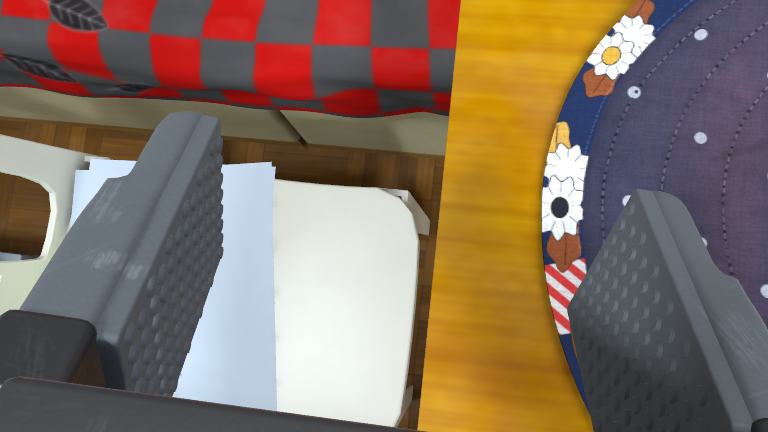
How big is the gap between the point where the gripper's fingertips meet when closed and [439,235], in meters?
0.145

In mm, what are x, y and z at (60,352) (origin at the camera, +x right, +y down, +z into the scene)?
(-38, 16, 72)

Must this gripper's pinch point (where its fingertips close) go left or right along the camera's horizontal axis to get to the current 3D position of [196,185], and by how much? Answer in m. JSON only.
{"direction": "left", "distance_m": 0.038}

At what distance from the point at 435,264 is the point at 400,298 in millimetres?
367

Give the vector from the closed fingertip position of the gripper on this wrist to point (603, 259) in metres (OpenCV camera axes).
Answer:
(0.040, 0.008, -0.001)

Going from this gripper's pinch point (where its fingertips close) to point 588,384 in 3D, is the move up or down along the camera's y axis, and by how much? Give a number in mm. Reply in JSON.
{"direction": "down", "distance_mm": 33}

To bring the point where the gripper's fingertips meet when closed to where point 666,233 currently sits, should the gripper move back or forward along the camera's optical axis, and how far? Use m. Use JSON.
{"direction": "back", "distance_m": 0.019}

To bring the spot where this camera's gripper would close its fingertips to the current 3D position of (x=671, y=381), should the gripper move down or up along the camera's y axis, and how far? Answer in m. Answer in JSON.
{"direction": "down", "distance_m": 0.025}

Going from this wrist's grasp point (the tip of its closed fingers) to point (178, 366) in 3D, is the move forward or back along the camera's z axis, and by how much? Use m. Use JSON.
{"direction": "back", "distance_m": 0.017}

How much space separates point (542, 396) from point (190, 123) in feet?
0.672

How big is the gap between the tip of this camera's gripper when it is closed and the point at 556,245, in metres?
0.152

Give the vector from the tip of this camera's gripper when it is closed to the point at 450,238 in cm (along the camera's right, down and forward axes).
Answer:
(2.3, 0.9, 14.3)

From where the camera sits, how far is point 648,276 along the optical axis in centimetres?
11.1

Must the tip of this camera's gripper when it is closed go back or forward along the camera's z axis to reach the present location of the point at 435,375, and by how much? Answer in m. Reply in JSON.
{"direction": "forward", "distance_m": 0.136}

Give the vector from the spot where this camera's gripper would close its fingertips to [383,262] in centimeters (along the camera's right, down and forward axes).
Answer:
(-0.7, 4.7, 51.0)

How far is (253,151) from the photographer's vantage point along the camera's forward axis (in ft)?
3.514

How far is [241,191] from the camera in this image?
664mm

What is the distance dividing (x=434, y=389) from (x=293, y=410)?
15.76 inches

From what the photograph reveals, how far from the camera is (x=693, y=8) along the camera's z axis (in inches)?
10.61

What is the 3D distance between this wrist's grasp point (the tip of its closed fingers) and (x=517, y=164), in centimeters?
15.6
